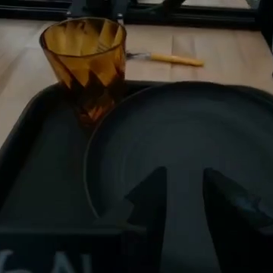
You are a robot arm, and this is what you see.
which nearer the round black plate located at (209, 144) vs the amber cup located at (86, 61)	The amber cup.
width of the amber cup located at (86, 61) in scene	0.077 m.
